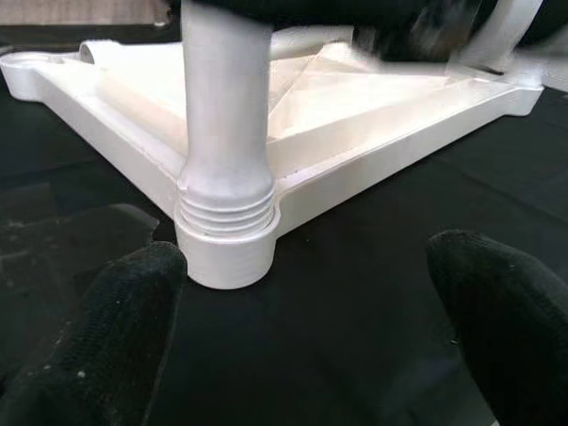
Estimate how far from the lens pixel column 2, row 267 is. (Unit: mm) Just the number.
183
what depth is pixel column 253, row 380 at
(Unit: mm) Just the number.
153
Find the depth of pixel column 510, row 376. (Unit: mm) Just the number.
69
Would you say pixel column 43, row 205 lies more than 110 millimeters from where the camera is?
Yes.
